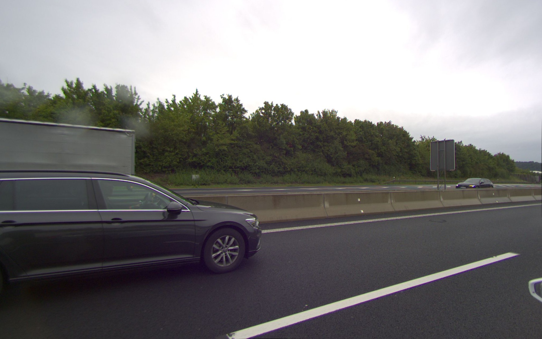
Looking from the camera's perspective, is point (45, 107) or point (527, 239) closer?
point (527, 239)

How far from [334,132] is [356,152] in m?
6.74

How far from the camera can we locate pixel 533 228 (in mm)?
7768

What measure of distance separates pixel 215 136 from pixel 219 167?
4.39 meters

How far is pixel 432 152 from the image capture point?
1591cm

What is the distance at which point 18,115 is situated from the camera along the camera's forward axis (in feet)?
95.2

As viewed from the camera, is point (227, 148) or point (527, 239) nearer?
point (527, 239)

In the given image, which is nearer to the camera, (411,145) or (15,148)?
(15,148)

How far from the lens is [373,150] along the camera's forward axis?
53.9m

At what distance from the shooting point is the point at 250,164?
38.2 metres

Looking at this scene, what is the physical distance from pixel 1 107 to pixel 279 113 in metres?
31.1

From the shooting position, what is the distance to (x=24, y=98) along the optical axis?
1074 inches

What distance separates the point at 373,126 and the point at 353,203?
2165 inches

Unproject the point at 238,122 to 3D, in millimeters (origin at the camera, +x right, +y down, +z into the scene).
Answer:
(-4901, -6823, 40006)

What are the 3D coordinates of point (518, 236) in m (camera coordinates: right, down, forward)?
(6.01, 1.52, 6.81)

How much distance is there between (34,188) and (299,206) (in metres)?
6.65

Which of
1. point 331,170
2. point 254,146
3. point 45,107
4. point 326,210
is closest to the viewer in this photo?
point 326,210

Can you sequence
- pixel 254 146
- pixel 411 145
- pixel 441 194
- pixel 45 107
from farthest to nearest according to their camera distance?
pixel 411 145 → pixel 254 146 → pixel 45 107 → pixel 441 194

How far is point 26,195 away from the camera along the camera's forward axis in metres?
3.74

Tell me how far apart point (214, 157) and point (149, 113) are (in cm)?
902

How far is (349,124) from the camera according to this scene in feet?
179

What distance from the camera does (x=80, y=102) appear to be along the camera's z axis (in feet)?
96.2

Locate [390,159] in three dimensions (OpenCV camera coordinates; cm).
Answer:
(2430, -242, 5749)
